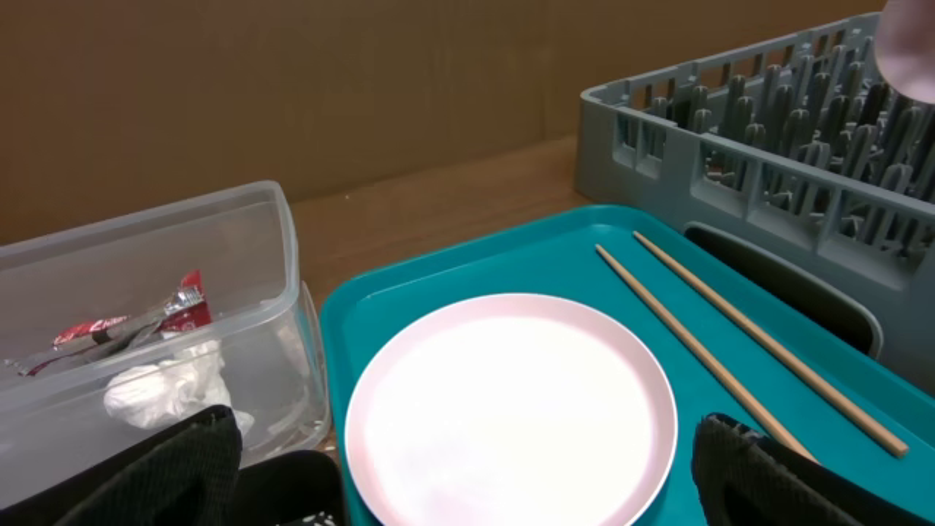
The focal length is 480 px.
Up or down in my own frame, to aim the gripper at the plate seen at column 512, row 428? down
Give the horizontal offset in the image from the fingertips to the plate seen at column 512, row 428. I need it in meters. 0.026 meters to the right
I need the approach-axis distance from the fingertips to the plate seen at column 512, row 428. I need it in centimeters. 13.6 centimeters
